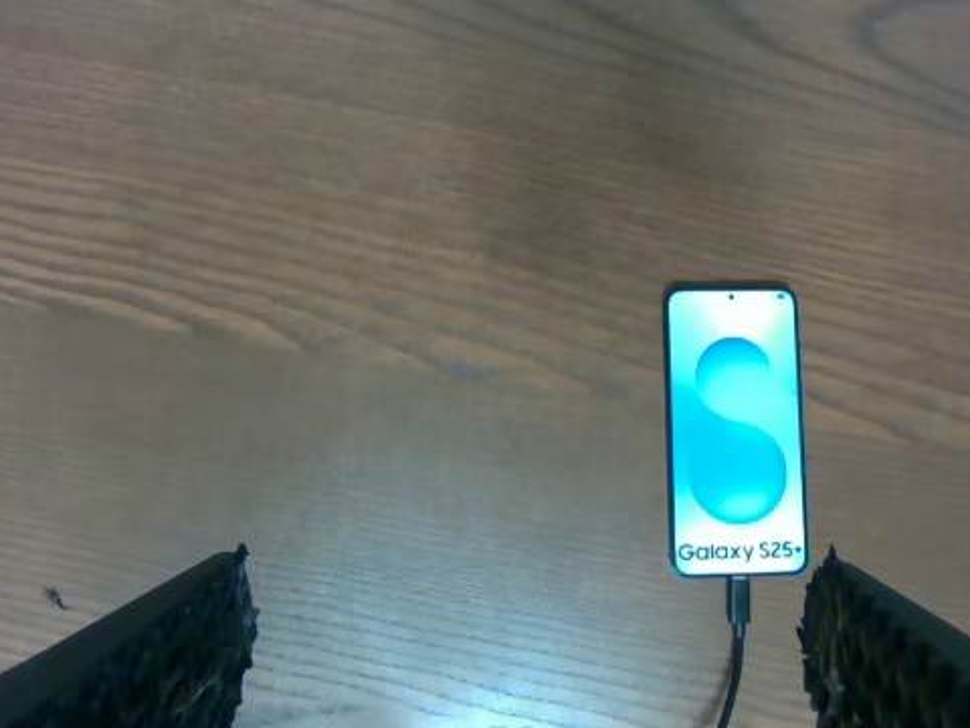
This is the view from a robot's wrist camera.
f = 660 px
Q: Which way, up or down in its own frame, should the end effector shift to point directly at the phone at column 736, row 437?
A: Go down.
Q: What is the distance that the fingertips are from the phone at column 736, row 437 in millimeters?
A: 287 millimetres from the fingertips.
